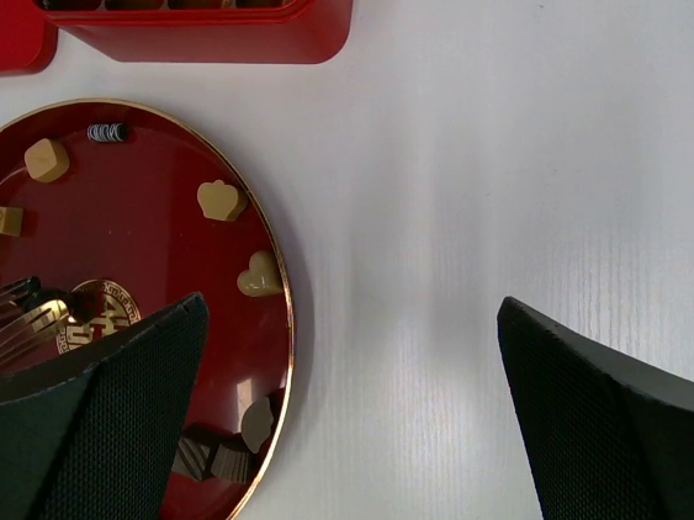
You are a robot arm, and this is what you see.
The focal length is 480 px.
After img = np.fliplr(img), which side of the gold emblem @ (117, 313) is the lid @ (10, 36) on, left or right?
right
Would the lid @ (10, 36) be on the right or left hand side of a person facing the camera head-on?
right
